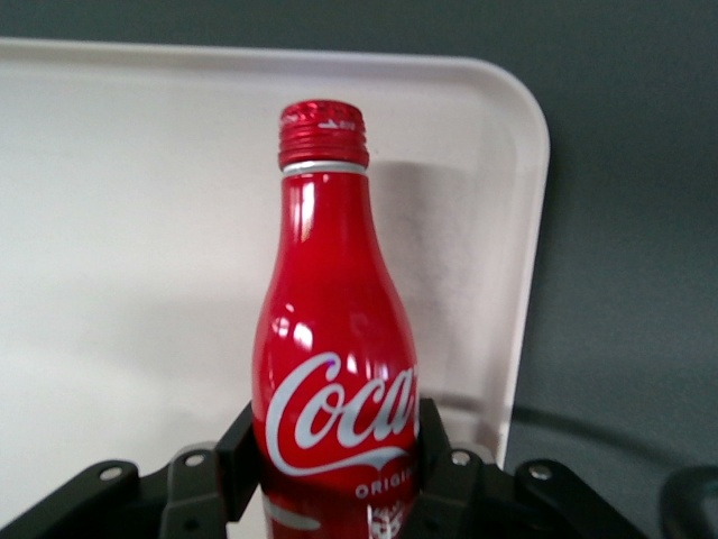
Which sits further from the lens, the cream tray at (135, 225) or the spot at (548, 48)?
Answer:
cream tray at (135, 225)
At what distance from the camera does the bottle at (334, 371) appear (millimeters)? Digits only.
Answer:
103
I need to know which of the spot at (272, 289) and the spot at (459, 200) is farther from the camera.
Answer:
spot at (459, 200)
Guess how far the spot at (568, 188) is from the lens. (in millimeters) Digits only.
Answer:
173
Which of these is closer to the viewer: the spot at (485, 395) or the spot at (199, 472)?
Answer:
spot at (199, 472)
